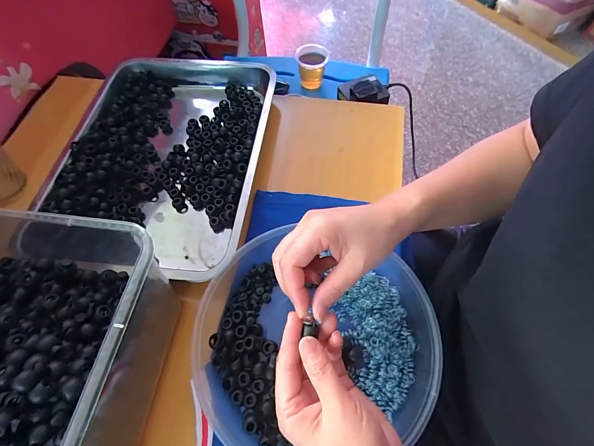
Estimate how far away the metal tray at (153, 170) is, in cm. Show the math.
Edge pixels: (272, 69), (165, 275)
Physical span ≈ 31.6 cm
Apparent span = √((272 - 165)² + (275 - 69)²) = 232 px
Focal length ≈ 310 px
Depth = focal length · physical span / apparent span = 310 · 31.6 / 232 = 42.2 cm
